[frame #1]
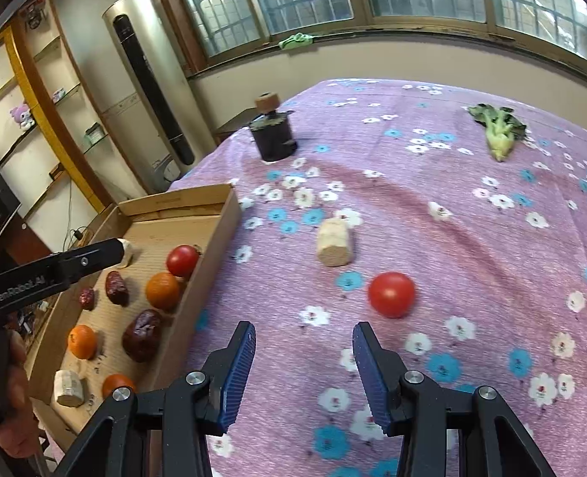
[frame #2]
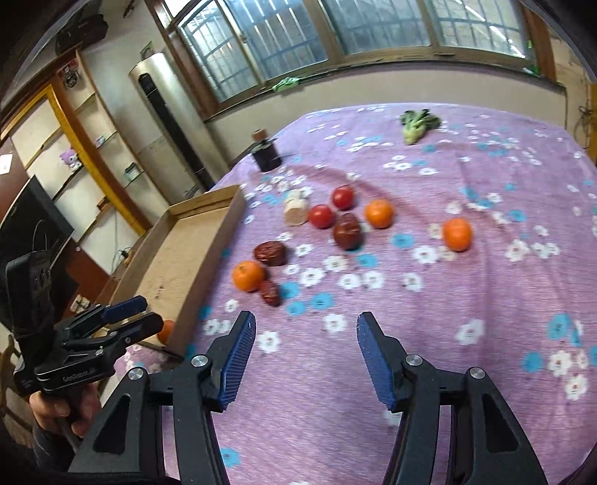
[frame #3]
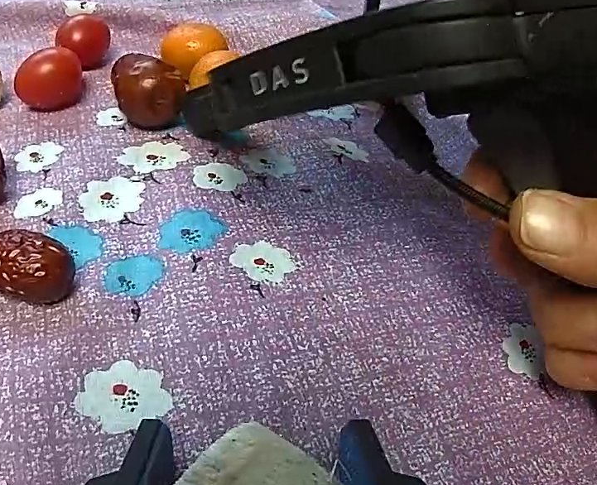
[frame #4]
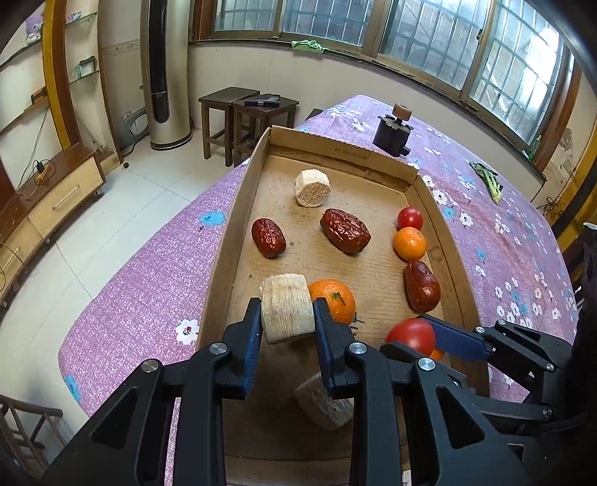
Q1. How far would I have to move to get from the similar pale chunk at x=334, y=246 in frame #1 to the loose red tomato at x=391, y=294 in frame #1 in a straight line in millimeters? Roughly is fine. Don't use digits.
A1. Fifty-six millimetres.

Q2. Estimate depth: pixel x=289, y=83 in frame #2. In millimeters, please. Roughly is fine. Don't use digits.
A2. One thousand one hundred sixty-three millimetres.

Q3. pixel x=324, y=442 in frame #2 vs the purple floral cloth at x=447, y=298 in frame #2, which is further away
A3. The purple floral cloth at x=447, y=298 in frame #2.

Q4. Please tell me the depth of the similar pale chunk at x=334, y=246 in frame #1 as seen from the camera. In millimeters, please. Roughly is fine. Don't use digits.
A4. One hundred eighty-eight millimetres.

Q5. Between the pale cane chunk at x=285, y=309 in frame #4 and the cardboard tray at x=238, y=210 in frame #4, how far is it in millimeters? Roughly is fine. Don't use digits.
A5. Eighty-seven millimetres.

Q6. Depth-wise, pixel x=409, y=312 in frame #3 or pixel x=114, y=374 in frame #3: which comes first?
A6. Pixel x=114, y=374 in frame #3.

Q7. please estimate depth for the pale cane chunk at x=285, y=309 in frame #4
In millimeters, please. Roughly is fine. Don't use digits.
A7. One hundred five millimetres.

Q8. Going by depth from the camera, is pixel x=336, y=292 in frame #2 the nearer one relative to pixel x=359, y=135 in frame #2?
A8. Yes.

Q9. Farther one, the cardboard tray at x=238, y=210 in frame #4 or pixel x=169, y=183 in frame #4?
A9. Pixel x=169, y=183 in frame #4.

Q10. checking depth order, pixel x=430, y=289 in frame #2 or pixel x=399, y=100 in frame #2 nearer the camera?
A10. Pixel x=430, y=289 in frame #2.

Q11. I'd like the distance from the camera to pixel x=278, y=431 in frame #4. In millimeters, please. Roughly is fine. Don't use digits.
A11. One hundred two millimetres.

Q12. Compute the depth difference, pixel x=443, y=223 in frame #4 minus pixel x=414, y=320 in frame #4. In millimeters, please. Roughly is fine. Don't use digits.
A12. Eighty-eight millimetres.

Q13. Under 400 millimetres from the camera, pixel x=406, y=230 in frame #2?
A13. Yes.

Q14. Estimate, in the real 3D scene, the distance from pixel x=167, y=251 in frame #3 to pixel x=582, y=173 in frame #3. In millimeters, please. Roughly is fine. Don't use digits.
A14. One hundred twenty-six millimetres.

